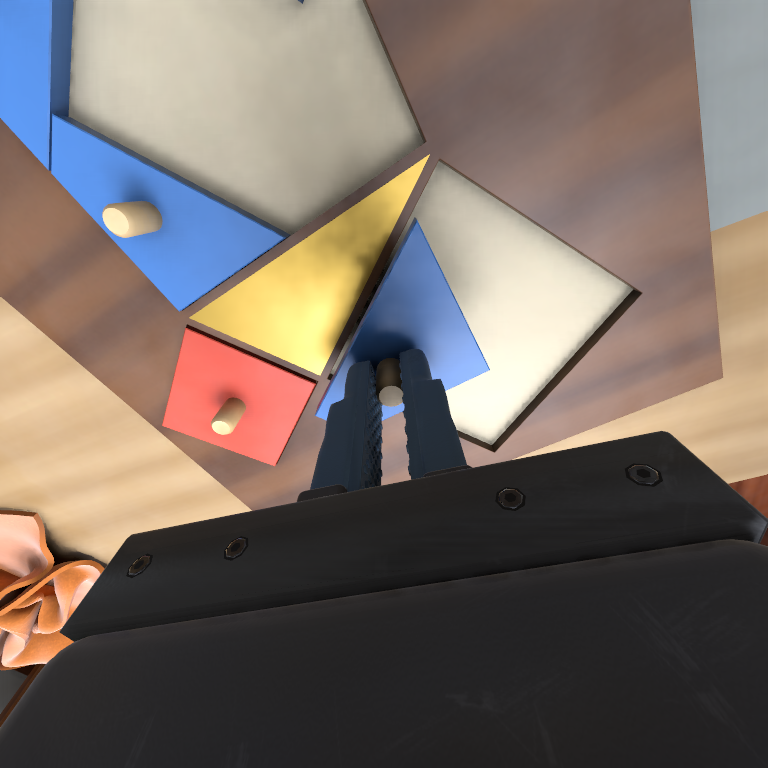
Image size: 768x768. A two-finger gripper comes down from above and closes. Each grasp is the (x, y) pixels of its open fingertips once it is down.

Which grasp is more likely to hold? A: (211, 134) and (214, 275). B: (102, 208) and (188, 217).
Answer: B

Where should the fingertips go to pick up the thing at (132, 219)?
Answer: [[127, 171], [164, 256]]

